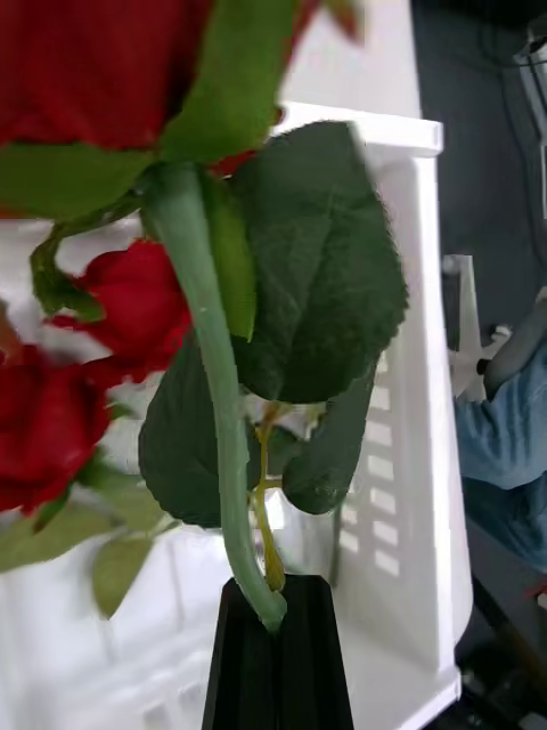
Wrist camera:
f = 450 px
Q1. Tell which is farther away: pixel column 407, row 674 or pixel column 31, row 437.
A1. pixel column 407, row 674

Q2. Tell me the distance from the viewpoint to pixel column 377, row 712. (Unit: inches)
A2. 11.2

Q3. Pixel column 446, row 587: less than 7 inches from camera? Reply YES or NO.
A3. NO

